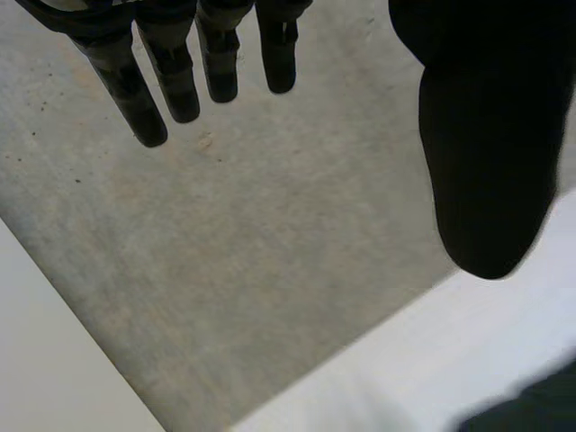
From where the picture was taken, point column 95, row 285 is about 0.557 meters away.
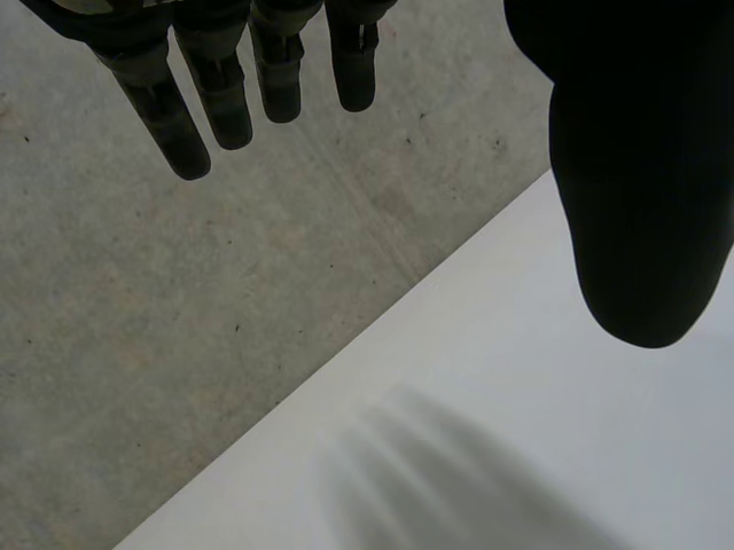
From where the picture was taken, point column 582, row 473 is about 0.204 meters away.
